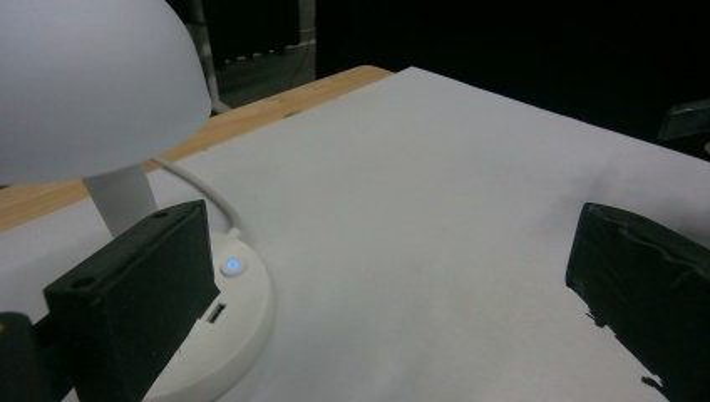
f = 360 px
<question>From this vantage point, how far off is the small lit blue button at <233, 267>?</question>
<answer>Around 22.6 cm.</answer>
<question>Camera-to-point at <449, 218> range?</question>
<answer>Around 32.3 cm.</answer>
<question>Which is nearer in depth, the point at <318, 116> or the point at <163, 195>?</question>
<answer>The point at <163, 195>.</answer>
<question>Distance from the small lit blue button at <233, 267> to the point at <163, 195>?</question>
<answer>Around 14.2 cm.</answer>
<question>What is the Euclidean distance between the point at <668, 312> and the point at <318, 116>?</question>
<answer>Around 42.7 cm.</answer>
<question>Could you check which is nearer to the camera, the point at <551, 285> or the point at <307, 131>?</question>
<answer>The point at <551, 285>.</answer>
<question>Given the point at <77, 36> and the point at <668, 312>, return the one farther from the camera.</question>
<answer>The point at <77, 36>.</answer>
